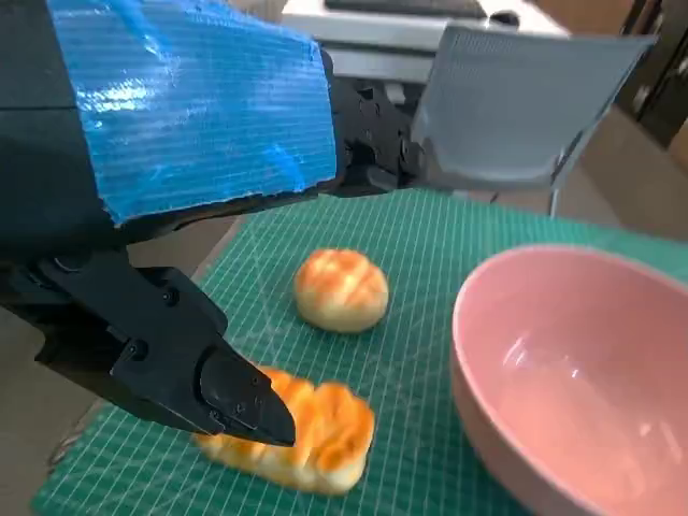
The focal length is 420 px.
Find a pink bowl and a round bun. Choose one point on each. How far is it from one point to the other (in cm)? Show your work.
Pink bowl: pixel (575, 371), depth ≈ 32.0 cm
Round bun: pixel (341, 288), depth ≈ 32.5 cm
Gap in the image plane ≈ 19.0 cm
Depth gap = 32.5 - 32.0 = 0.5 cm
Total distance = √(gap in the image plane² + depth gap²) = √(19.0² + 0.5²) = 19.0 cm
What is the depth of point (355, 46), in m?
1.020
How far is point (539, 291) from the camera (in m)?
0.315
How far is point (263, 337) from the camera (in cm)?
33.8
